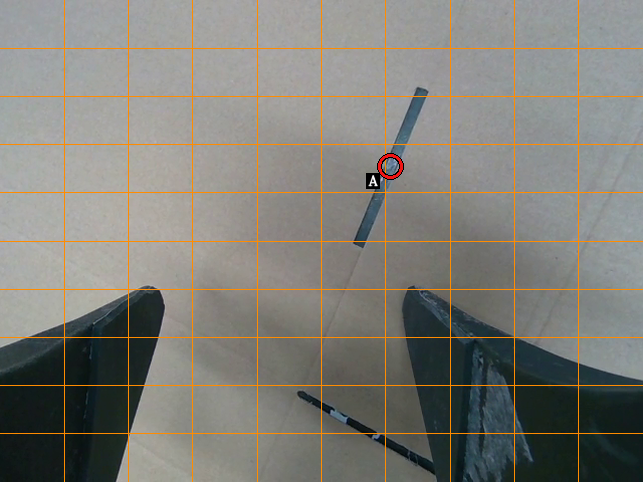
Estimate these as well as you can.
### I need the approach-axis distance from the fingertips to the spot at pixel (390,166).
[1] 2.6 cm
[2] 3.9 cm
[2]

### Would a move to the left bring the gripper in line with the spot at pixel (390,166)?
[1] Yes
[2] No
[2]

